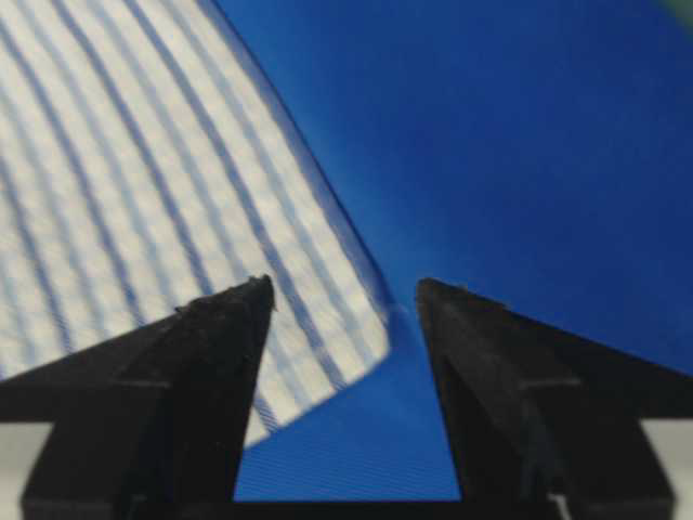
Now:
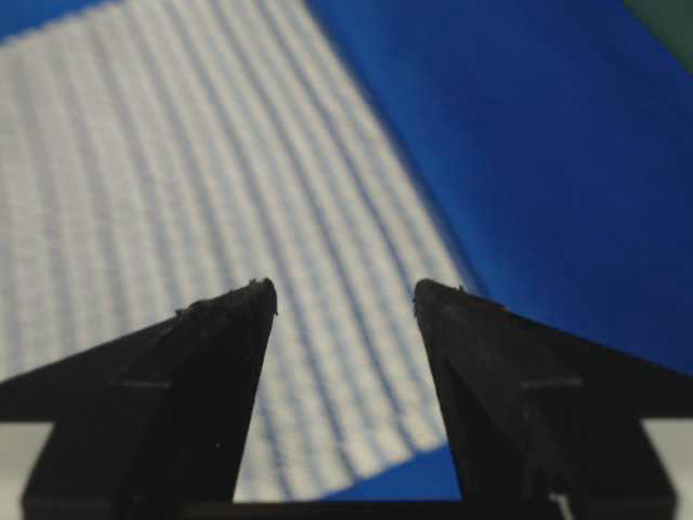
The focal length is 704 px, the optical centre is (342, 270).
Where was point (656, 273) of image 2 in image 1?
[554, 191]
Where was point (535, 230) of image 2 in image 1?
[411, 150]
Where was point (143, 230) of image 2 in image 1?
out of view
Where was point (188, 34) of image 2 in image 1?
out of view
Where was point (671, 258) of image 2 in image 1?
[571, 170]
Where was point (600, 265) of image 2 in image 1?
[489, 188]
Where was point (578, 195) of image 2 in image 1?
[460, 100]
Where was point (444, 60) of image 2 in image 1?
out of view
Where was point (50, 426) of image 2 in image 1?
on the gripper
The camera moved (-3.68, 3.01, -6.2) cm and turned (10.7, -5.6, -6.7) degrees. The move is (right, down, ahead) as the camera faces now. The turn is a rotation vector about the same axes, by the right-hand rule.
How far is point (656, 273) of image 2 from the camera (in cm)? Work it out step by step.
In image 1: (554, 191)
Lens distortion: small
Corrected for the turn = (554, 191) rotated by (-10.7, 5.6, 6.7) degrees = (632, 353)
Disparity in y = 353 - 273 = 80 px
Pixels from centre = 353 - 270 = 83 px
Depth = (focal length * move down - pixels from centre * move ahead) / disparity = (704 * 3.01 - 83 * (-6.2)) / 80 = (2119.04 - (-514.6)) / 80 = 2633.64 / 80 = 32.9 cm
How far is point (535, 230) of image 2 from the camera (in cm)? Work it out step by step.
In image 1: (411, 150)
Lens distortion: small
Corrected for the turn = (411, 150) rotated by (-10.7, 5.6, 6.7) degrees = (486, 295)
Disparity in y = 295 - 230 = 65 px
Pixels from centre = 295 - 270 = 25 px
Depth = (focal length * move down - pixels from centre * move ahead) / disparity = (704 * 3.01 - 25 * (-6.2)) / 65 = (2119.04 - (-155)) / 65 = 2274.04 / 65 = 35.0 cm
